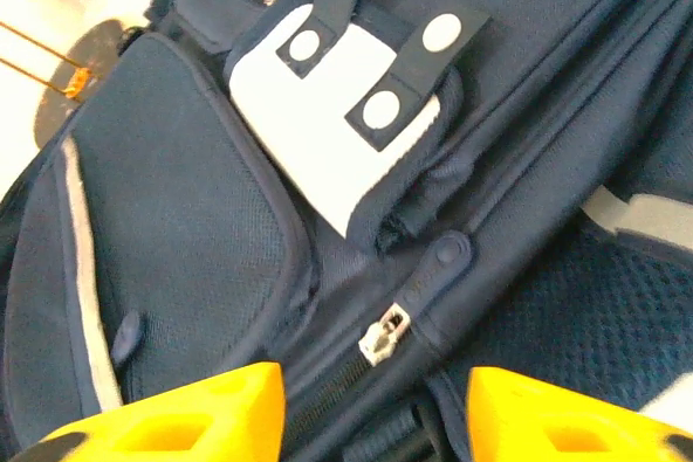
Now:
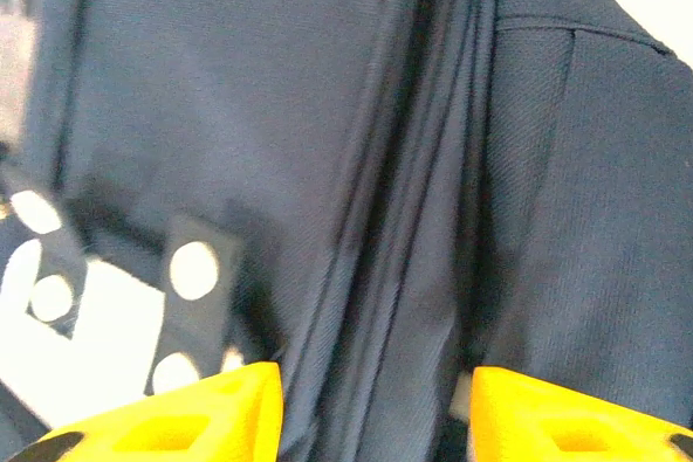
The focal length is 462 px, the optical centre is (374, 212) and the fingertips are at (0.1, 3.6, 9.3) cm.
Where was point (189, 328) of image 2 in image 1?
[410, 74]
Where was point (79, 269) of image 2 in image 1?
[338, 29]
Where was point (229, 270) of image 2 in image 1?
[469, 34]
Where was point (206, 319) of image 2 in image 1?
[427, 71]
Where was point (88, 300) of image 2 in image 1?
[333, 52]
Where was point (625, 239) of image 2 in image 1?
out of view
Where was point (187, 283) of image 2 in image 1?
[432, 39]
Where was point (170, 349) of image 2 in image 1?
[387, 87]
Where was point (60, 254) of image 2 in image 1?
[325, 18]
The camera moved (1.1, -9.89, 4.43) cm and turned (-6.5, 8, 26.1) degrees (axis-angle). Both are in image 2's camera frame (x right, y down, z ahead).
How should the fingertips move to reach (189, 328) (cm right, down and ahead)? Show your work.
Same point in image 1: (410, 74)
Lens distortion: small
With the camera's turn undone = (410, 74) rotated by (6.5, -8, -26.1) degrees = (268, 28)
Shift in y = 28 - 328 = -300 px
Pixels from centre = 28 - 212 = -184 px
Depth = (focal length × move down - pixels from centre × move ahead) / shift = (462 × (-9.89) - (-184) × 4.43) / (-300) = (-4569.18 - (-815.12)) / (-300) = -3754.06 / (-300) = 12.5 cm
Right of the camera = (x - centre x) × depth / focal length = (189 - 374) × 12.5 / 462 = -5.0 cm
Down from the camera = (y - centre y) × depth / focal length = (328 - 212) × 12.5 / 462 = 3.1 cm
Offset = (right, down, depth) - fingertips = (-5.0, 3.1, 12.5) - (0.1, 3.6, 9.3) = (-5.1, -0.5, 3.2) cm
Would the fingertips close on that exact spot? no
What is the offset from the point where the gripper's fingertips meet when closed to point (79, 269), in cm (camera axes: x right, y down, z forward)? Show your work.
Same point in image 1: (338, 29)
Lens distortion: small
With the camera's turn undone = (338, 29) rotated by (6.5, -8, -26.1) degrees = (174, 13)
Shift in y = 13 - 269 = -256 px
Pixels from centre = 13 - 212 = -199 px
Depth = (focal length × move down - pixels from centre × move ahead) / shift = (462 × (-9.89) - (-199) × 4.43) / (-256) = (-4569.18 - (-881.57)) / (-256) = -3687.61 / (-256) = 14.4 cm
Right of the camera = (x - centre x) × depth / focal length = (79 - 374) × 14.4 / 462 = -9.2 cm
Down from the camera = (y - centre y) × depth / focal length = (269 - 212) × 14.4 / 462 = 1.8 cm
Offset = (right, down, depth) - fingertips = (-9.2, 1.8, 14.4) - (0.1, 3.6, 9.3) = (-9.3, -1.8, 5.1) cm
Would the fingertips close on that exact spot? no
